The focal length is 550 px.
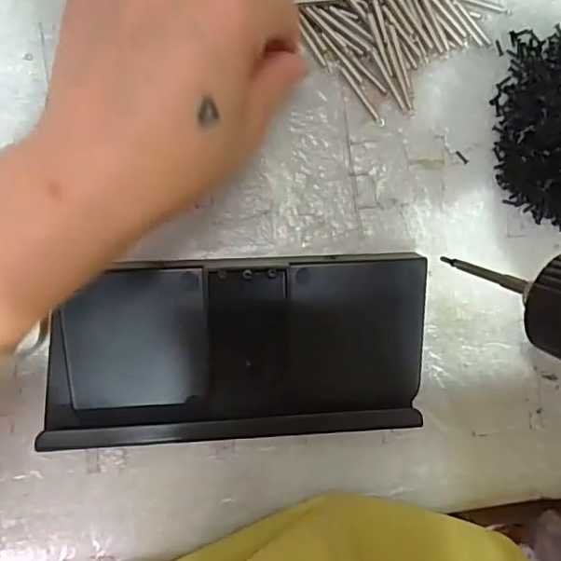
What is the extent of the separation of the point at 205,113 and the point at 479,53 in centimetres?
17.3

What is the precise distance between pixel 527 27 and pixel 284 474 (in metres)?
0.256

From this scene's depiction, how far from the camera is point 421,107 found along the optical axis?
0.274 meters

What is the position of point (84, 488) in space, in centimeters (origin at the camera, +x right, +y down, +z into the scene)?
(-9.2, 9.7, 25.6)

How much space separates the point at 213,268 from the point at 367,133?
104 mm

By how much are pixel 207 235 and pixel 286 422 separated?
0.096m

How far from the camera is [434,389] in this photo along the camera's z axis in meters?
0.274

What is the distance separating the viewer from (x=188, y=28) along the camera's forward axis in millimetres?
167

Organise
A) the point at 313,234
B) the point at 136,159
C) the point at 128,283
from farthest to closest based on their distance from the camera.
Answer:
the point at 313,234 → the point at 128,283 → the point at 136,159

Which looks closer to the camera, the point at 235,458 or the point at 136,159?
the point at 136,159

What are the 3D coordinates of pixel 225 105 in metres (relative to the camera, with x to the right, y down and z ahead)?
(-0.018, -0.058, 0.180)

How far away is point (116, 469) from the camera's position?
0.259 metres

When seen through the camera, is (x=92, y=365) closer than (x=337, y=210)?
Yes

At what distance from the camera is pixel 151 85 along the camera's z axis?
0.167 meters

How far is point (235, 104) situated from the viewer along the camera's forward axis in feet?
0.603

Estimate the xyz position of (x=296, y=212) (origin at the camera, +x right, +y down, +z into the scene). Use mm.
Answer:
(8, -33, 268)

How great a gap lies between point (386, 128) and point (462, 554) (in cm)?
20.2

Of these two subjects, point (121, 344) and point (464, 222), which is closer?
point (121, 344)

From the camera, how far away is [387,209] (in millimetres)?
274

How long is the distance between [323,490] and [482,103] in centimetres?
21.0

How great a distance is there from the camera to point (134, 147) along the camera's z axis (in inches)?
6.76

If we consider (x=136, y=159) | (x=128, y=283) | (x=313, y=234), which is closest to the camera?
(x=136, y=159)

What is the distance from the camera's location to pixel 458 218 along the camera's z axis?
0.277 metres
